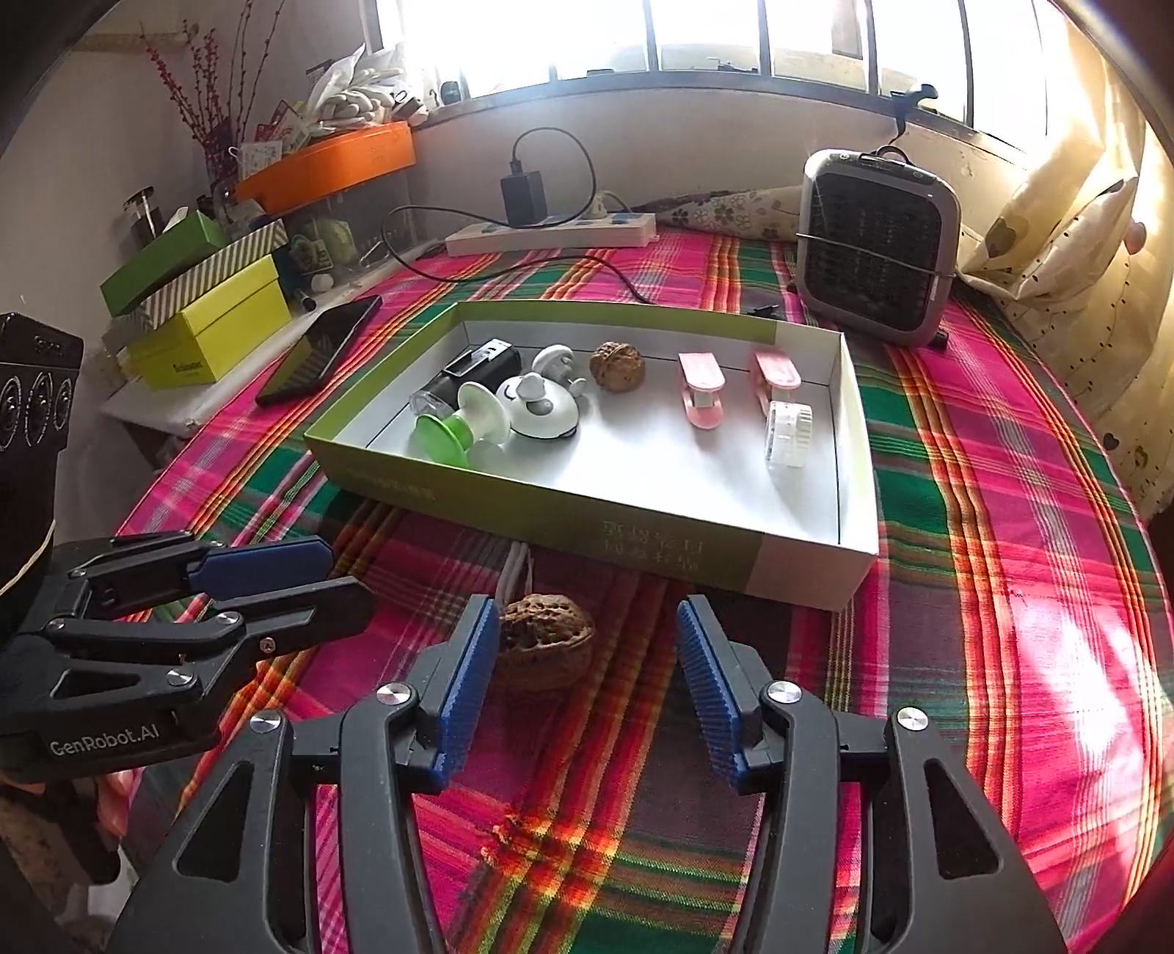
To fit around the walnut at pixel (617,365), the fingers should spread 0.028 m.
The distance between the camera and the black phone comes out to 0.311 m.
